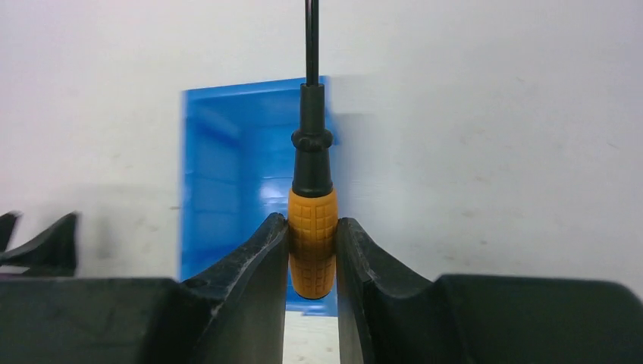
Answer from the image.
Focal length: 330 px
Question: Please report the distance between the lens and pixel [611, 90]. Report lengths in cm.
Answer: 36.8 cm

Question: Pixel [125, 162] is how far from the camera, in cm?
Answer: 46.7 cm

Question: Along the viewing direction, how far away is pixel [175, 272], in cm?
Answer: 43.7 cm

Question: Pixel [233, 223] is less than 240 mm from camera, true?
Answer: no

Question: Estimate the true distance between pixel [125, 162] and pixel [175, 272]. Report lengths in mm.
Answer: 174 mm

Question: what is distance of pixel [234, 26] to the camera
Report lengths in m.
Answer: 0.461 m

